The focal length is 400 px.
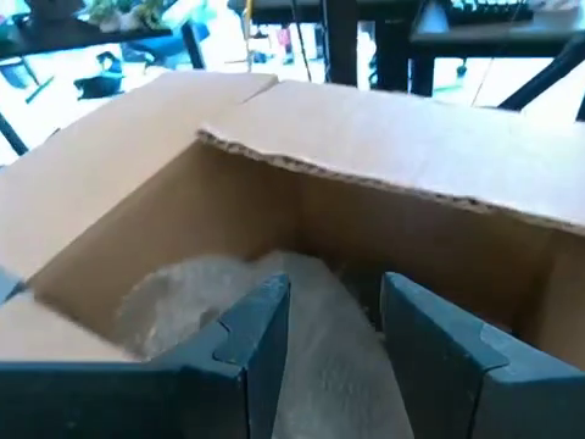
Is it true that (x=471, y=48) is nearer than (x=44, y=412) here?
No

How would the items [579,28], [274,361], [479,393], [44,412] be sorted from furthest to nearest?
[579,28] > [274,361] > [479,393] > [44,412]

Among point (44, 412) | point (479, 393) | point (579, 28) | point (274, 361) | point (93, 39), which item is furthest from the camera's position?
point (93, 39)

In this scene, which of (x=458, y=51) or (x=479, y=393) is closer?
(x=479, y=393)

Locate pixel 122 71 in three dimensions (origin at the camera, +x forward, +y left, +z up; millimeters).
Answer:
(3158, 1351, 1177)

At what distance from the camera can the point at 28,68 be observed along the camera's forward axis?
10.785ft

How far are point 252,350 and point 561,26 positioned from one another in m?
0.691

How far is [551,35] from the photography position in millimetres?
540

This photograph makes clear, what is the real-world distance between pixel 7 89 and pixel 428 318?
13.432ft

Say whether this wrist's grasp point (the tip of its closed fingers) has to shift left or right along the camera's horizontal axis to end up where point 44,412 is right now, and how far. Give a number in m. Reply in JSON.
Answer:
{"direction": "left", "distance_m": 0.035}

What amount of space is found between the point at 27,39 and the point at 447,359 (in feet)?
7.702

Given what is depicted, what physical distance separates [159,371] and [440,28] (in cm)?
69.8

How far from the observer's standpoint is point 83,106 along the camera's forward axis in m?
3.101

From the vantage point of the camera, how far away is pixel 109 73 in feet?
10.381

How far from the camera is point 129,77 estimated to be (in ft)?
10.343

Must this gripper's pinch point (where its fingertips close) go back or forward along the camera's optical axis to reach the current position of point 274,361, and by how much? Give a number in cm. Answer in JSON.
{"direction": "back", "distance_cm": 2.9}

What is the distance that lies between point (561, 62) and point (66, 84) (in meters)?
3.740

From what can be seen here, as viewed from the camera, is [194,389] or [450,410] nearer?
[194,389]

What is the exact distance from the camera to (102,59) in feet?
10.486

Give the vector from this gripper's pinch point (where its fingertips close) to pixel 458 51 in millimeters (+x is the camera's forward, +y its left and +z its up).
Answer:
(482, -240, 274)

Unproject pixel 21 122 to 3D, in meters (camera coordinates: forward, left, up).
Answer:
(3.002, 2.048, 0.732)

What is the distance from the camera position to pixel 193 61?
1994 millimetres

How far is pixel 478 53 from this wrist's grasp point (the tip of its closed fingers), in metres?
0.603

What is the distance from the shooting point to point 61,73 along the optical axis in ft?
11.012

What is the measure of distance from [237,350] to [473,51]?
2.132 feet

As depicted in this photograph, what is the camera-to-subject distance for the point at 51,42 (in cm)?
178.5

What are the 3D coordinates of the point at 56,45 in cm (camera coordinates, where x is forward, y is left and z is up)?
(175.3, 104.0, 76.6)
